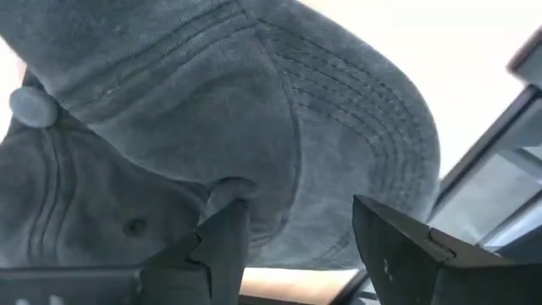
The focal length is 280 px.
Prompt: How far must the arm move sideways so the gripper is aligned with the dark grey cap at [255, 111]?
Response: 1.7 centimeters to the left.

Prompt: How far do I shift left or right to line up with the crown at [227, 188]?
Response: 2.8 centimeters to the left.

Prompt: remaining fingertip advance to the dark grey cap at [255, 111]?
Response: 0.6 centimeters.

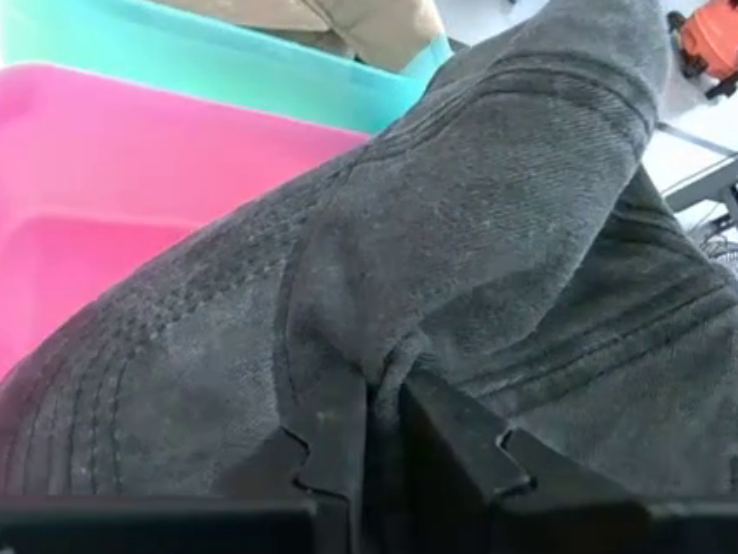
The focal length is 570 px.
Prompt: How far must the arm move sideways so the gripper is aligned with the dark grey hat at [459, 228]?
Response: 1.4 centimeters to the right.

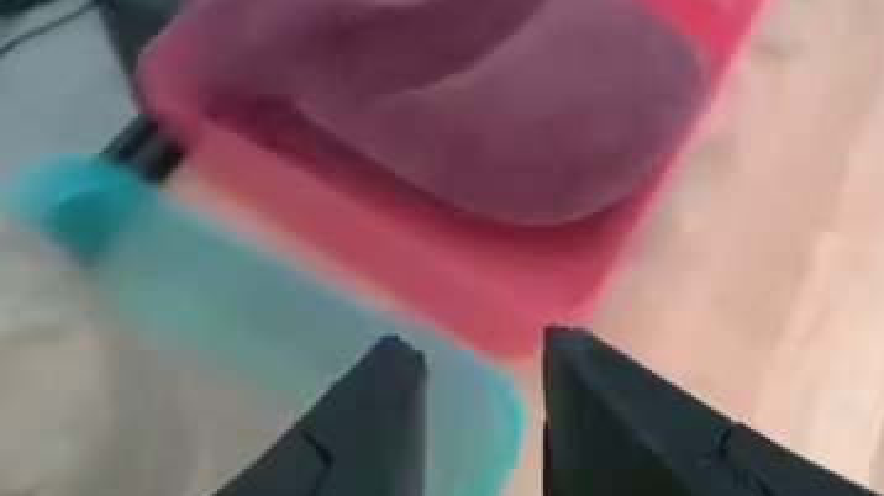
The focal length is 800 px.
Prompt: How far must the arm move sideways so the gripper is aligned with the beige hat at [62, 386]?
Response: 10.8 centimeters to the left.

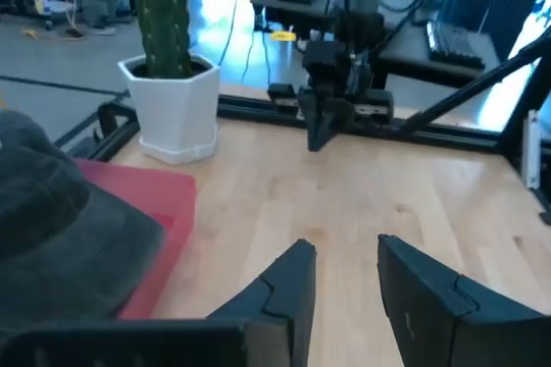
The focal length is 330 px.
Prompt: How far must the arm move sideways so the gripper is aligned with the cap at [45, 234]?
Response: 21.9 centimeters to the left.

